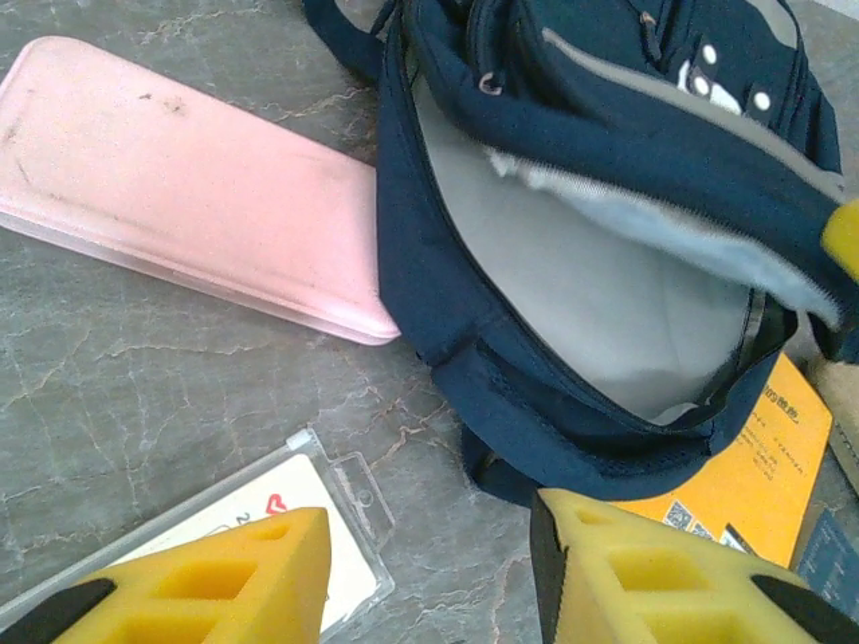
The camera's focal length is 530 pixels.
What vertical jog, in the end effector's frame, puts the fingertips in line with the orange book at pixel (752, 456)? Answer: down 15.6 cm
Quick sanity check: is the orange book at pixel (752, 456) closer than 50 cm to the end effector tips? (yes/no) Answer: yes
